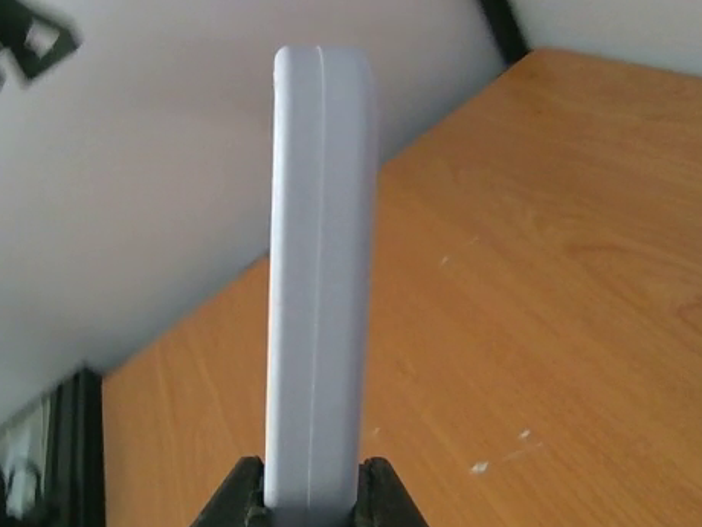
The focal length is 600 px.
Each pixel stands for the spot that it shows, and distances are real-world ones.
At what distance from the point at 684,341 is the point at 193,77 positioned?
1.880 ft

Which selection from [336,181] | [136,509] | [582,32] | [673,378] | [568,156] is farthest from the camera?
[582,32]

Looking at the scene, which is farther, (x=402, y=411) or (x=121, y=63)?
(x=121, y=63)

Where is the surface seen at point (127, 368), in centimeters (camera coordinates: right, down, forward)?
(-28.5, 13.4, 73.9)

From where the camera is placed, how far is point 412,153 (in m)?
0.747

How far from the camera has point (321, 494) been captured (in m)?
0.071

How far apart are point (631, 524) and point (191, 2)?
0.644 m

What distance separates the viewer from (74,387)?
77.0cm

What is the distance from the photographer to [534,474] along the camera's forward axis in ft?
1.269

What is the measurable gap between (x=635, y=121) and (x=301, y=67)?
1.931 ft

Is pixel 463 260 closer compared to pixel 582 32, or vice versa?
pixel 463 260

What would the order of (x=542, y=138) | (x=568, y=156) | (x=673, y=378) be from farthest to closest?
(x=542, y=138) > (x=568, y=156) > (x=673, y=378)

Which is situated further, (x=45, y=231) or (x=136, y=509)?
(x=45, y=231)

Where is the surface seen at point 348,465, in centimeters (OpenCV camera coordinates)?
(0.0, 2.4, 7.2)

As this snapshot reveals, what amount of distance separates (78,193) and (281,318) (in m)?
0.725

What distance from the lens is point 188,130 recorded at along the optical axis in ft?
2.389

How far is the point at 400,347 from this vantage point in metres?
0.525

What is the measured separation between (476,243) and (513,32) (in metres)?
0.383

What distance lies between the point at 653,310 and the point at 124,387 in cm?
58.0

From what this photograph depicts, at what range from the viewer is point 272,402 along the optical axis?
7.0cm

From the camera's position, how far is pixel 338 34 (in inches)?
29.43

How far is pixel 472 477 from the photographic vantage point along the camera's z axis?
0.406 metres

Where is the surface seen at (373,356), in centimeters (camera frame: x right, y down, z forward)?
(1.9, 8.3, 53.5)
